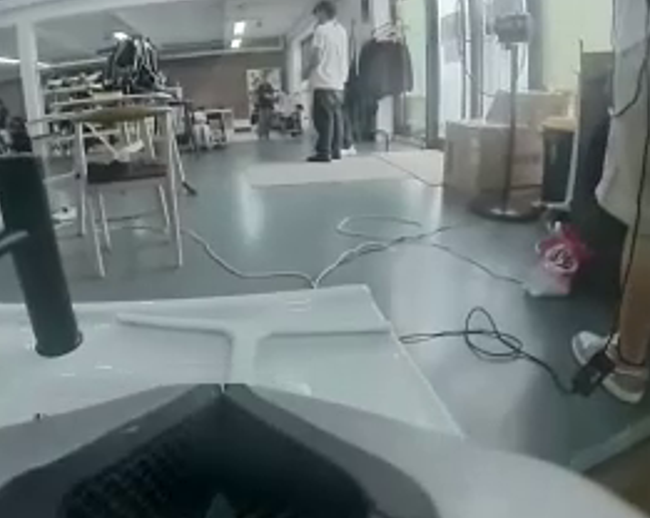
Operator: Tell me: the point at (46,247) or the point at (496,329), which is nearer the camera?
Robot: point at (46,247)
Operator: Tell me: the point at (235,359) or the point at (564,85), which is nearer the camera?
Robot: point at (235,359)
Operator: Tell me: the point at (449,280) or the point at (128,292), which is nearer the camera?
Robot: point at (128,292)
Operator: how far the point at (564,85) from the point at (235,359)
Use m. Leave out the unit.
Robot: 3.13
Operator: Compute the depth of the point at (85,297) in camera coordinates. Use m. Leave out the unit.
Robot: 1.25
